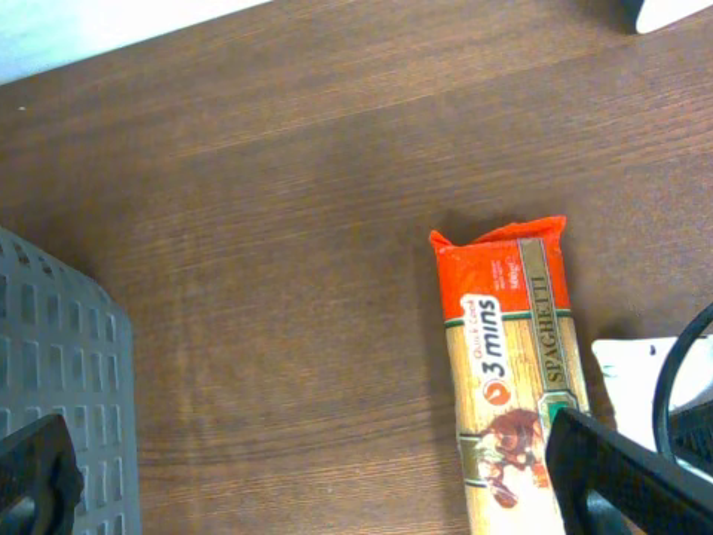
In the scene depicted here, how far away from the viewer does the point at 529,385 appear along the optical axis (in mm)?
319

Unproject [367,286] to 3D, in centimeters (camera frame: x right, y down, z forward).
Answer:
(0.8, 1.5, 38.5)

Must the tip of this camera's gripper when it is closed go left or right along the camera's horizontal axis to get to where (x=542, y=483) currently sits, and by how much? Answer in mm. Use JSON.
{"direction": "right", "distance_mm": 123}

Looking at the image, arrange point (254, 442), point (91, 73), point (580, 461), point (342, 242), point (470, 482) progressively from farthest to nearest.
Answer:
point (91, 73) → point (342, 242) → point (254, 442) → point (470, 482) → point (580, 461)

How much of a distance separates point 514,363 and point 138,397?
0.955 feet

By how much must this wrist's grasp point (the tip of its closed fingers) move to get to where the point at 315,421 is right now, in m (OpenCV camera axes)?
(-0.022, 0.082, 0.268)

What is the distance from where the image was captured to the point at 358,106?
42.6 centimetres

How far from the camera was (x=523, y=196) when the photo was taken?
1.276 feet

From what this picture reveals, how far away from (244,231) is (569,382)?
27.0 cm

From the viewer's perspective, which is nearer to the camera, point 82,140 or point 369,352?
point 369,352

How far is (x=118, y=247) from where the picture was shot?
1.375 feet

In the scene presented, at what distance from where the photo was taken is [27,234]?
434 millimetres

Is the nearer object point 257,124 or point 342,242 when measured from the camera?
point 342,242

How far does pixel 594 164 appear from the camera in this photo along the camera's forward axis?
0.389 metres

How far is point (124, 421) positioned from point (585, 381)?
340 mm

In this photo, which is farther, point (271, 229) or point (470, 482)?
point (271, 229)

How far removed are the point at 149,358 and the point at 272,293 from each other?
11.8 centimetres

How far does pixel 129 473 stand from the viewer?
1.149 feet

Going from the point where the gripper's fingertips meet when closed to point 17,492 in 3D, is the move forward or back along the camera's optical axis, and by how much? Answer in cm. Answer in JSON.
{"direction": "back", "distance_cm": 2.1}

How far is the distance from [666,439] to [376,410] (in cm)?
17.6

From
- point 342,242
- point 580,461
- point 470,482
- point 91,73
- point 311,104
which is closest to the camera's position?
point 580,461

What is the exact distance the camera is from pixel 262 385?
37.4 centimetres

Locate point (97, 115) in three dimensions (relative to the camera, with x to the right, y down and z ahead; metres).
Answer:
(-0.259, -0.153, 0.459)

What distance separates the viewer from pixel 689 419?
283mm

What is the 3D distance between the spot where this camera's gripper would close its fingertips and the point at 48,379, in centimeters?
23.7

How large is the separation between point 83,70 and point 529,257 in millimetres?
467

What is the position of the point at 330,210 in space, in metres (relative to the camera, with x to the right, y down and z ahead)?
(-0.023, -0.048, 0.405)
